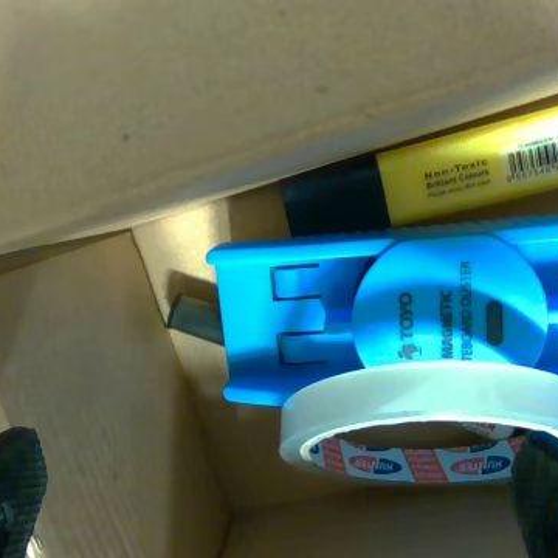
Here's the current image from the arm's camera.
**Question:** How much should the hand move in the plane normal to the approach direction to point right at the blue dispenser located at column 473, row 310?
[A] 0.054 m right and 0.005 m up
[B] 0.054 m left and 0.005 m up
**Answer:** [A]

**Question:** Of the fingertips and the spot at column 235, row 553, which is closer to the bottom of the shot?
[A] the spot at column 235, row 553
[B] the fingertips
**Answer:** [A]

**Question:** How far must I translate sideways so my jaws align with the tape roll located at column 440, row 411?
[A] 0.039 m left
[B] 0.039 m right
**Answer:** [B]

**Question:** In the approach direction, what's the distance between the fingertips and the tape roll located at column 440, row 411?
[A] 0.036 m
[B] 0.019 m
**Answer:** [B]

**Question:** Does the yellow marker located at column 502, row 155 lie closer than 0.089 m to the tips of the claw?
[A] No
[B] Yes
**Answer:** [A]

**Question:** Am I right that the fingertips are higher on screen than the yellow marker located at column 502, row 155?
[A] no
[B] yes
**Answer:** [A]

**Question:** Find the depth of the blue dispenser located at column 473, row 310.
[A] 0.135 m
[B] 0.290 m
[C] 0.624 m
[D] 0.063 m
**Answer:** [A]

